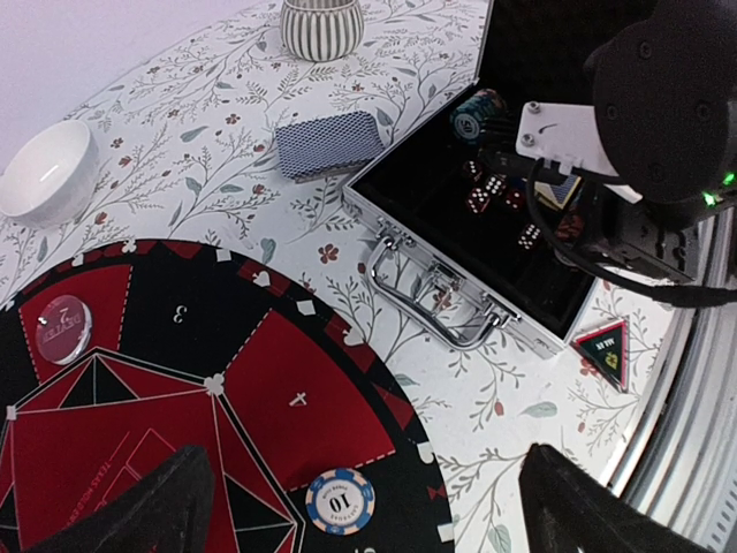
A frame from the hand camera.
A straight line from the surface at (x=309, y=308) to the surface at (x=361, y=263) would be 2 in long.
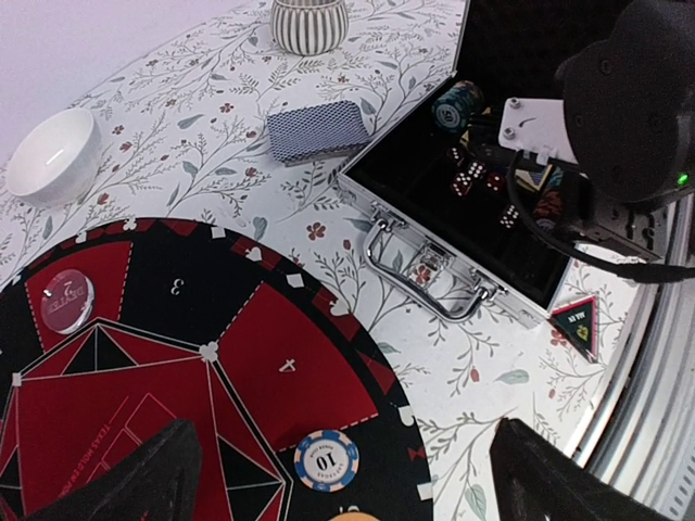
A straight line from the surface at (x=286, y=350) to the surface at (x=554, y=296) would be 8 in long.
